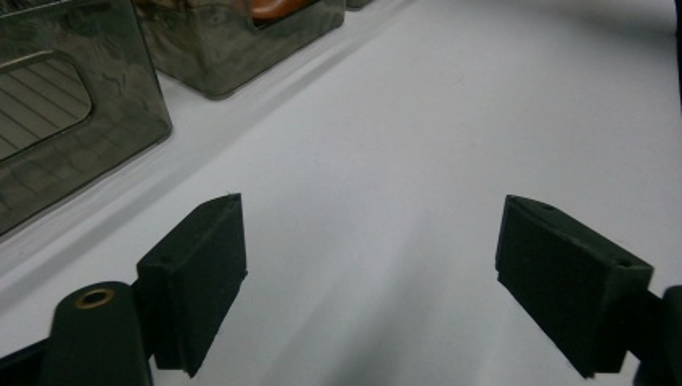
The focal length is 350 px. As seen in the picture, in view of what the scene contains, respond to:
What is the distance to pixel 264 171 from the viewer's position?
0.184 meters

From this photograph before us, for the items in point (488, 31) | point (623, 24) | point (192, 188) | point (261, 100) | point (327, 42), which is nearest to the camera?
point (192, 188)

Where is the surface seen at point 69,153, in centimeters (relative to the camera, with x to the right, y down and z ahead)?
(-12.0, -1.8, 15.3)

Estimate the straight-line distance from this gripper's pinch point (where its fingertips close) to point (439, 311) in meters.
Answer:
0.058

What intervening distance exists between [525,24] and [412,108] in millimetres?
193

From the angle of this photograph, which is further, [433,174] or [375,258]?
[433,174]

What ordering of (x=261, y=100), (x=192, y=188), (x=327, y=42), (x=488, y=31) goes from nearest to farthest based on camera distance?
(x=192, y=188) < (x=261, y=100) < (x=327, y=42) < (x=488, y=31)

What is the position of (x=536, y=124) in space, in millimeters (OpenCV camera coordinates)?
(130, -46, 231)

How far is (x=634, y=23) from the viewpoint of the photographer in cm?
35.0

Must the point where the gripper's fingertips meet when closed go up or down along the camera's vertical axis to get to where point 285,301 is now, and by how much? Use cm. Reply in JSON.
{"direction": "down", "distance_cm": 3.6}

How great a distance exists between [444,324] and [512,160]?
0.116 m

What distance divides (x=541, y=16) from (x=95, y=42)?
38.1cm

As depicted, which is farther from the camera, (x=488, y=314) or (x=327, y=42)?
(x=327, y=42)

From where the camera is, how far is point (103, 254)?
14.6cm

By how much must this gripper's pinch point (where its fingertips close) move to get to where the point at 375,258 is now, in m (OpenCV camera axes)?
(0.006, 0.021, 0.042)

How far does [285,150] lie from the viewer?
19.5 cm

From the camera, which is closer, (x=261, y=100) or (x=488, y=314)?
(x=488, y=314)

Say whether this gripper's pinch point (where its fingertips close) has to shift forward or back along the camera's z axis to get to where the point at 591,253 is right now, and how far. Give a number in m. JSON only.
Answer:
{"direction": "back", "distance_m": 0.046}

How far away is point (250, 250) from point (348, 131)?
96 mm

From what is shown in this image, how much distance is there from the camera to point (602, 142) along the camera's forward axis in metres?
0.224

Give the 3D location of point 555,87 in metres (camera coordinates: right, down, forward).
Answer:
(0.162, -0.080, 0.262)

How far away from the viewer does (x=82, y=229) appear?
0.502 feet

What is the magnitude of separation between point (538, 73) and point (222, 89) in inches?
9.38

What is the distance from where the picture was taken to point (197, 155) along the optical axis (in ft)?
0.617

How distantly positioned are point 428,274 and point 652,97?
253 mm

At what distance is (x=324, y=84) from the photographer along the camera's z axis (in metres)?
0.240

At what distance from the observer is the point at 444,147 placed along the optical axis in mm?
208
